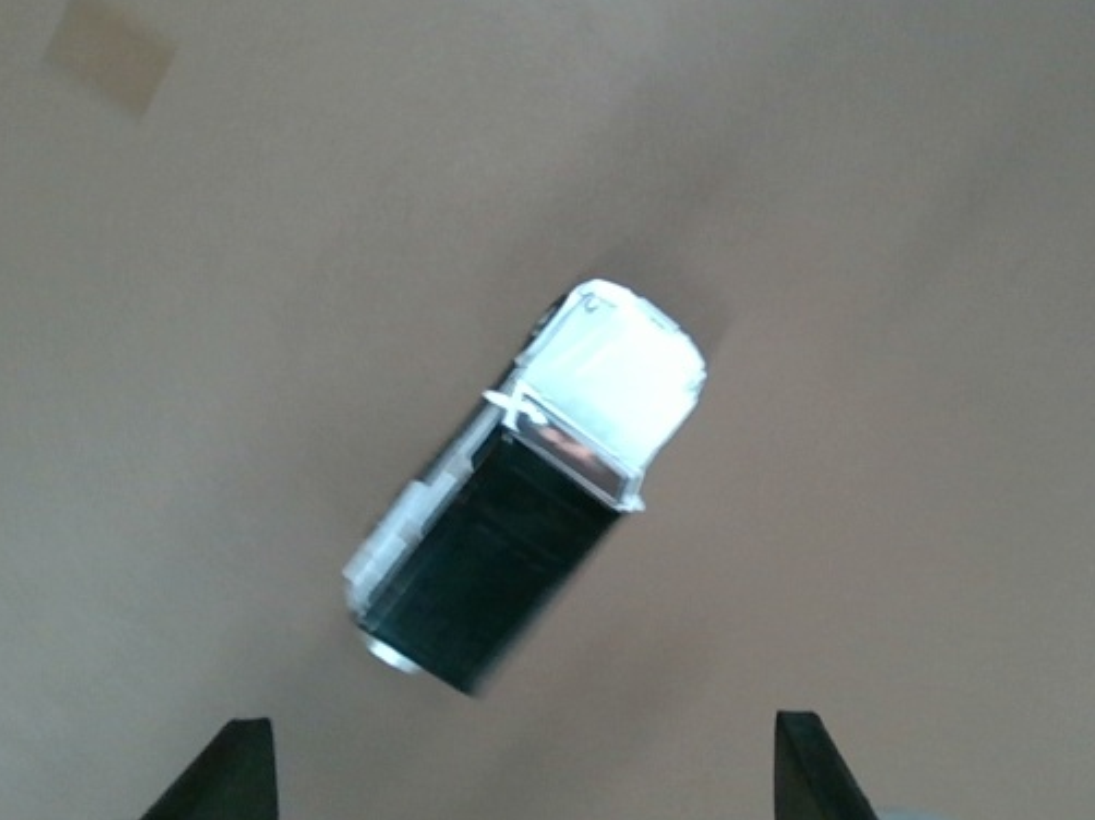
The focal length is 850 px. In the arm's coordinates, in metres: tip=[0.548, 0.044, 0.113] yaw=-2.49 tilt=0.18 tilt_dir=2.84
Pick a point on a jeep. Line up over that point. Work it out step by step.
Jeep: pixel (522, 515)
Where the gripper would land: (516, 565)
Gap right in the picture ≈ 0.002 m
Gap up in the picture ≈ 0.015 m
Picture right, in the arm's axes = (cos(yaw), sin(yaw)) = (cos(-2.49), sin(-2.49)) = (-0.795, -0.606)
Picture up, in the arm's axes = (-sin(yaw), cos(yaw)) = (0.606, -0.795)
Move = gap right · picture right + gap up · picture up = 0.002 · (-0.795, -0.606) + 0.015 · (0.606, -0.795) = (0.007, -0.013) m
New position = tip + move = (0.548, 0.044) + (0.007, -0.013) = (0.555, 0.031) m
Length of the move = √(0.007² + (-0.013)²) = 0.015 m
Lined up to begin with (within 0.02 m)? 0.015 < 0.02, so yes
